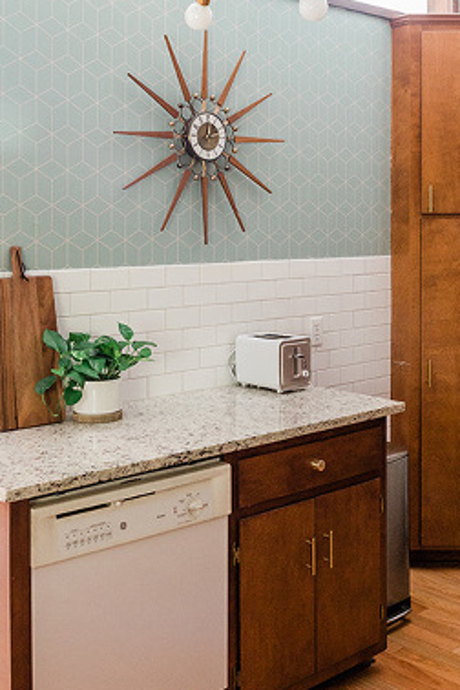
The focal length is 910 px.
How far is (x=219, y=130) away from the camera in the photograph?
3.23 metres

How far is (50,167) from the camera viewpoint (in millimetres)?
2840

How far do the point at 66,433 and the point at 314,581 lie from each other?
34.5 inches

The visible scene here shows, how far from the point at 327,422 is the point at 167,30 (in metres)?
1.44

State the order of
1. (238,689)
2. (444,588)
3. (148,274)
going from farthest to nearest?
1. (444,588)
2. (148,274)
3. (238,689)

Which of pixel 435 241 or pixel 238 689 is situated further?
pixel 435 241

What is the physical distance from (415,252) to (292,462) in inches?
58.0

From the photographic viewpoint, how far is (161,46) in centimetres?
306

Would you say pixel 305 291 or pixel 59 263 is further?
pixel 305 291

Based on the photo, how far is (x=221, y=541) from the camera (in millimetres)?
2565

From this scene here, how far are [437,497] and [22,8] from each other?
2.53 meters

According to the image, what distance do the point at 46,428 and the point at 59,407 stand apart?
0.10 meters

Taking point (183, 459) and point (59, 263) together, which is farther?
point (59, 263)

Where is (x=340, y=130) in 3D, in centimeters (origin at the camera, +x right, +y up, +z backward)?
(46, 89, -369)

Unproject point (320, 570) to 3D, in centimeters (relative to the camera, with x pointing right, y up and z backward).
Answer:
(28, -69, -283)

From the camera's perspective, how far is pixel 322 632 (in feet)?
9.36

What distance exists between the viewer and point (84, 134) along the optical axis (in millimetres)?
2907

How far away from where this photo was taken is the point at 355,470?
2.92m

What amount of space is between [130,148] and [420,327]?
1.53m

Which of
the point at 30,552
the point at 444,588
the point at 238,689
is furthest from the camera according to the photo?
the point at 444,588

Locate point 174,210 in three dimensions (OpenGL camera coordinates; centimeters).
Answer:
(-19, 47, -318)

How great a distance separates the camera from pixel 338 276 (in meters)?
3.75

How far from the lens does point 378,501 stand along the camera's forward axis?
3.01 meters
